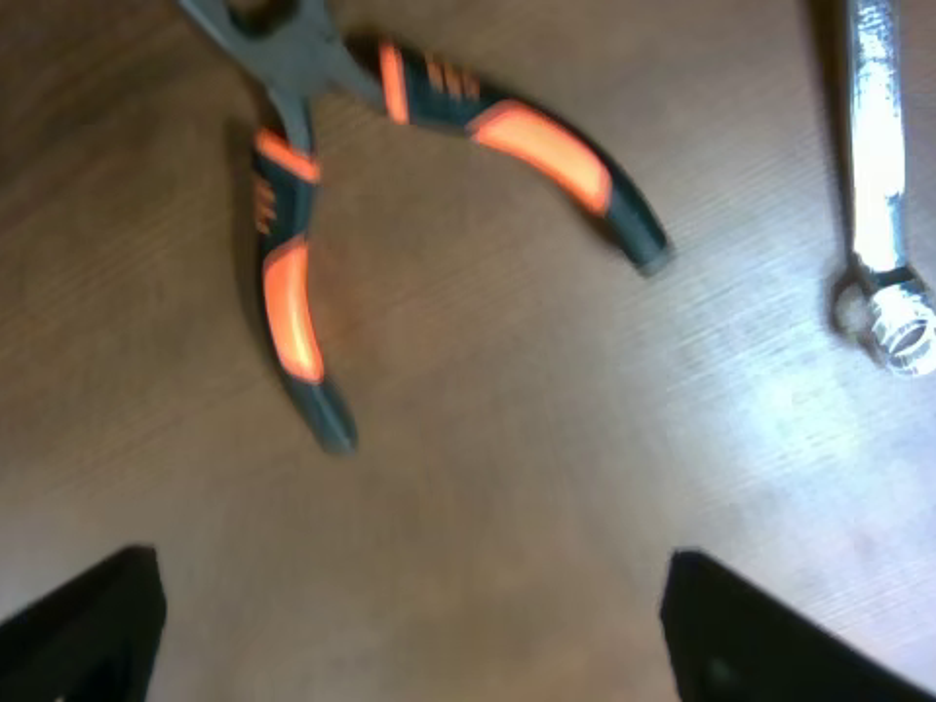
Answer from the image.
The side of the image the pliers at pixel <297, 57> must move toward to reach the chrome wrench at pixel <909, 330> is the right.
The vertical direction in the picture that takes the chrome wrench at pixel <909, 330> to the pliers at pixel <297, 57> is up.
